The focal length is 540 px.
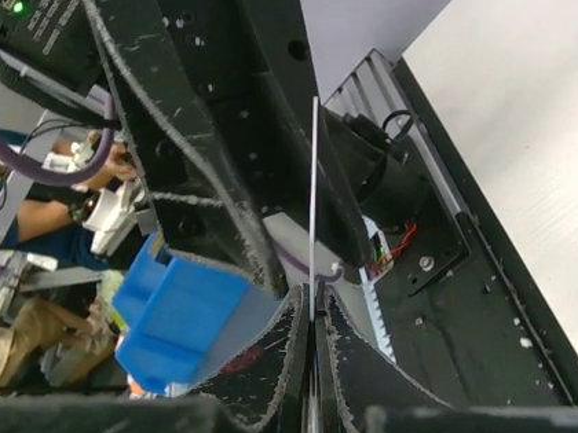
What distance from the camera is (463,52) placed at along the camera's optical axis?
0.585 m

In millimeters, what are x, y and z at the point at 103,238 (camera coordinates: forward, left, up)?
(1423, 474, -57)

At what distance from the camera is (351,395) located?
0.075 meters

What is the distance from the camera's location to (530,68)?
487mm

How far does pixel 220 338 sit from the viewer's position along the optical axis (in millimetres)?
749

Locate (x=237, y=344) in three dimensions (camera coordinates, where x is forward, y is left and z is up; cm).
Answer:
(70.8, 6.6, -16.7)

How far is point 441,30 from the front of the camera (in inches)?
25.31

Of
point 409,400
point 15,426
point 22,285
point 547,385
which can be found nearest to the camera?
point 15,426

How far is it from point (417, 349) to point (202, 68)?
0.325 metres

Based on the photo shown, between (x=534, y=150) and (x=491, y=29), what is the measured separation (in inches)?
7.36

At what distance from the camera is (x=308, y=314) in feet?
0.383

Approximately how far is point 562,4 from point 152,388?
667 mm

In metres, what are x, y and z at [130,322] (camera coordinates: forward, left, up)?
(0.818, 0.235, -0.158)

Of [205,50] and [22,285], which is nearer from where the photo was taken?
[205,50]

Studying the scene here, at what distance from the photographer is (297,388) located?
80 mm

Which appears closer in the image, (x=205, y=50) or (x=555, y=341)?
(x=205, y=50)

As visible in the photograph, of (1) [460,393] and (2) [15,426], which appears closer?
(2) [15,426]

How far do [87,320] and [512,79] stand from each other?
296.4 centimetres

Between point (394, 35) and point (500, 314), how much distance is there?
1.586 ft

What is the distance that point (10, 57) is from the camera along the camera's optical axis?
275mm

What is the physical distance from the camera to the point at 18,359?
2.768m

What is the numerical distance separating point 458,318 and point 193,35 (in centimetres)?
32.0

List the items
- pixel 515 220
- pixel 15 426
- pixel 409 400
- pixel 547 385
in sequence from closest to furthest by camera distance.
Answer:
pixel 15 426 < pixel 409 400 < pixel 547 385 < pixel 515 220
